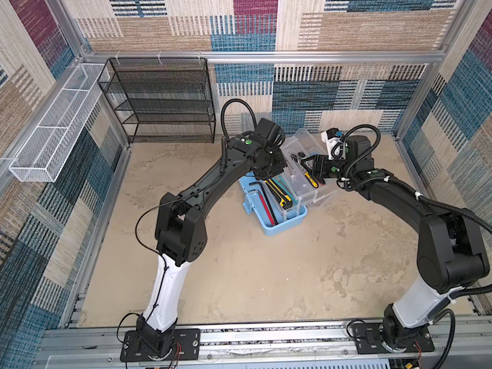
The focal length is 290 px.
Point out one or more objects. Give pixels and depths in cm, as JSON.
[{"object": "white wire mesh basket", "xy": [80, 92], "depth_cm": 89.4}, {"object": "aluminium front rail", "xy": [310, 342], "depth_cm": 76.3}, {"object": "black wire mesh shelf", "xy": [157, 100], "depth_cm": 112.6}]
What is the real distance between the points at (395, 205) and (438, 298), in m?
0.182
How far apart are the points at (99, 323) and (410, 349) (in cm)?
83.1
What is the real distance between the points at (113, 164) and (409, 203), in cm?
107.7
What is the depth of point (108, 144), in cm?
114.3
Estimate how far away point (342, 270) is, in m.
0.873
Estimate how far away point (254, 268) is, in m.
0.881
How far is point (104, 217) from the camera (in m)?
1.039
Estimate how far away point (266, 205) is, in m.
1.010
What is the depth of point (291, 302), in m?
0.817
